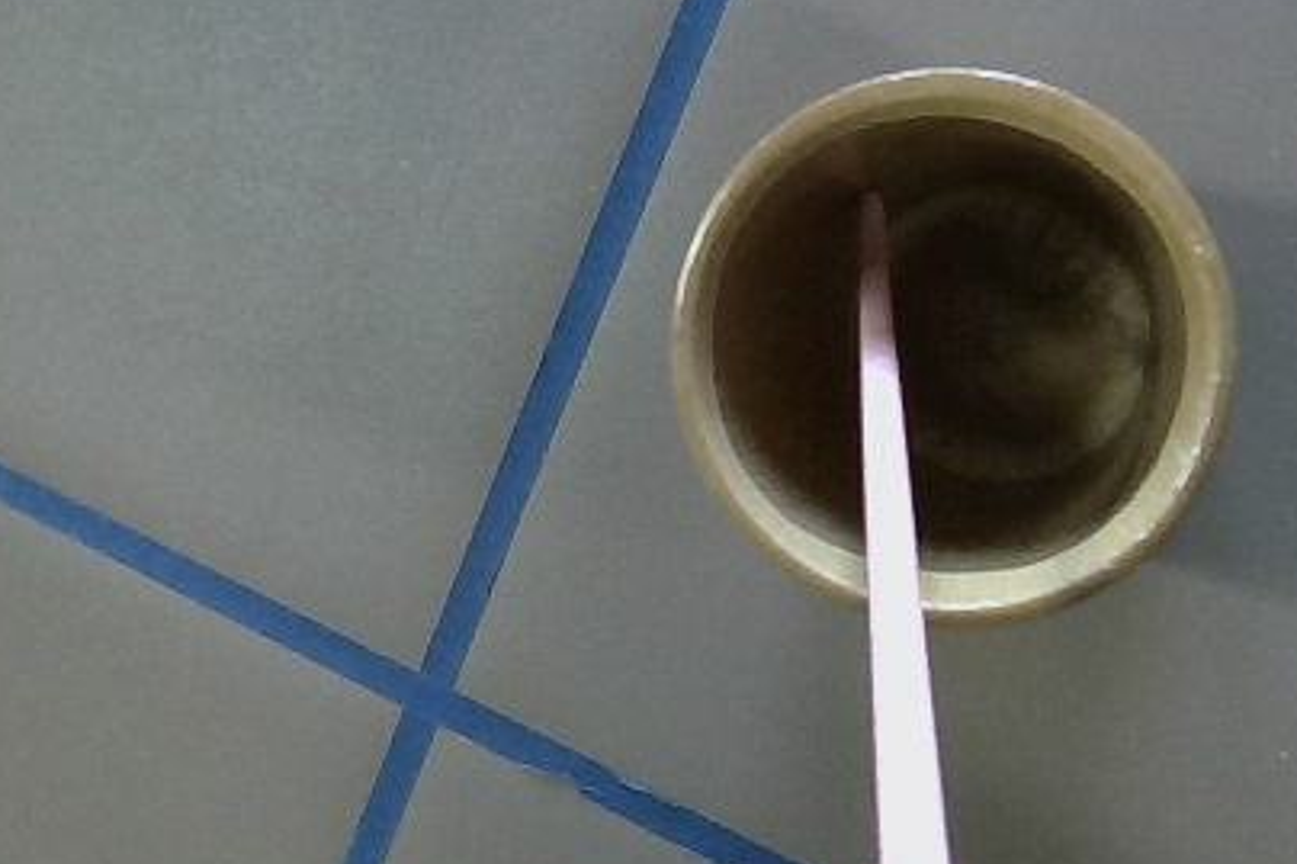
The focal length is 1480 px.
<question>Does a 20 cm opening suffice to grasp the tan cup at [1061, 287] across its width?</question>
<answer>Yes.</answer>
